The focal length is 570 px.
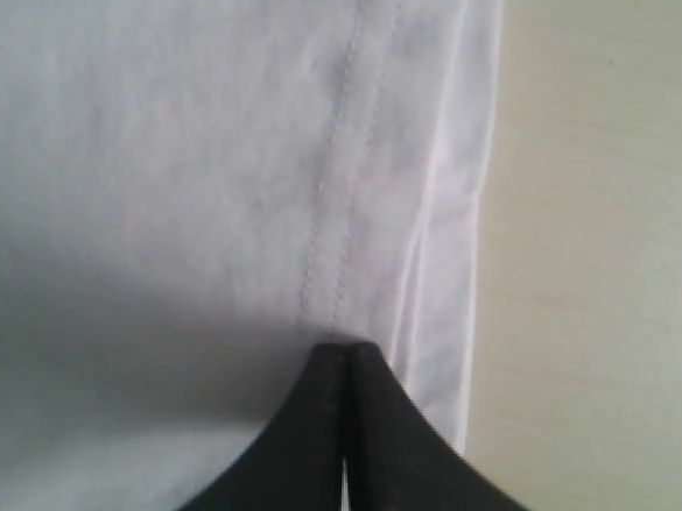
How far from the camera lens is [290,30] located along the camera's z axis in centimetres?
10.8

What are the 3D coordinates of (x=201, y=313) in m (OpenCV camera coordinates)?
(-0.028, 0.012, 0.115)

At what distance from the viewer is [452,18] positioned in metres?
0.110

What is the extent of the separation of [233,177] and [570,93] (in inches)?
2.80

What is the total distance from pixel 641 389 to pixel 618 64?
71 millimetres

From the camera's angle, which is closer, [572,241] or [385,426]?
[385,426]

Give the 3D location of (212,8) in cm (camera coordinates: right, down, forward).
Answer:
(-2.4, -4.6, 10.6)

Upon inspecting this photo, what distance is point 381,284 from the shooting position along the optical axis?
116mm

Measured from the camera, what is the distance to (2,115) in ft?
0.350

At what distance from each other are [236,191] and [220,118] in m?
0.014

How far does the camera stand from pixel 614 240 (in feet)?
0.408

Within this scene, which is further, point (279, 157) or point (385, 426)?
point (279, 157)

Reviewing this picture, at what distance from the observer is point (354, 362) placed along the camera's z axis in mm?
107

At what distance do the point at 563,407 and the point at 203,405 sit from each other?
0.079 metres

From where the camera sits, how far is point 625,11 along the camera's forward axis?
11.5 centimetres

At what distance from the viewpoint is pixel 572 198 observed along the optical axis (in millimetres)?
122

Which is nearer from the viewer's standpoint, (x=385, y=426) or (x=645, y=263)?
(x=385, y=426)

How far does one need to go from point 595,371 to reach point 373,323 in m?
0.053

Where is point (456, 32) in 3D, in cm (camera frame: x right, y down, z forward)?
(2.2, -4.4, 11.1)

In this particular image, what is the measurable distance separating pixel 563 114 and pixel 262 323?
0.075 m

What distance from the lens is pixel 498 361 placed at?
12.9 centimetres
